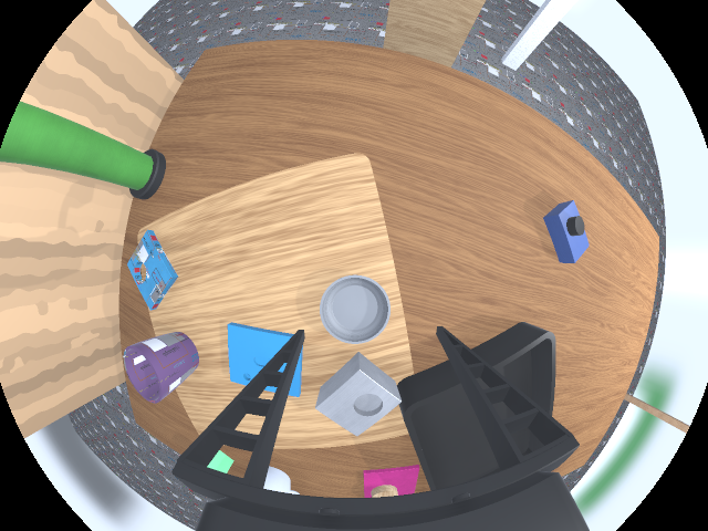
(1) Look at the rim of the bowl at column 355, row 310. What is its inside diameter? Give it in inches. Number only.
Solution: 3.0
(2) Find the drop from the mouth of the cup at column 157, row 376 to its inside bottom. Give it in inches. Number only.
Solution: 3.6
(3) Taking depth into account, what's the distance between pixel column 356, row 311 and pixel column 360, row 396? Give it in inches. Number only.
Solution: 4.1
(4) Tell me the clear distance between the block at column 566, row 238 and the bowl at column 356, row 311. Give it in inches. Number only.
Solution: 11.3
